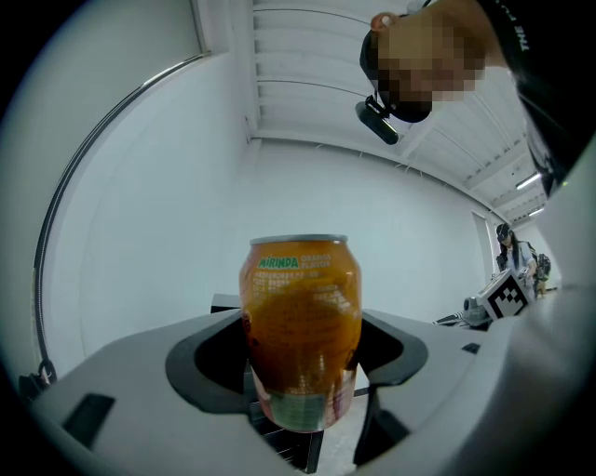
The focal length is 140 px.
<question>How far does the camera sit from point (x=405, y=132), in feet?</question>
<answer>4.3 ft</answer>
<question>What is the distance between the camera and point (x=380, y=172), in feet?</question>
<answer>5.3 ft</answer>
<question>Is point (x=273, y=214) nearer to the point the photo was taken from than point (x=186, y=152)?</question>
<answer>No</answer>
<question>From this vantage point, how far off is point (x=359, y=187), in feet?</question>
<answer>4.9 ft</answer>
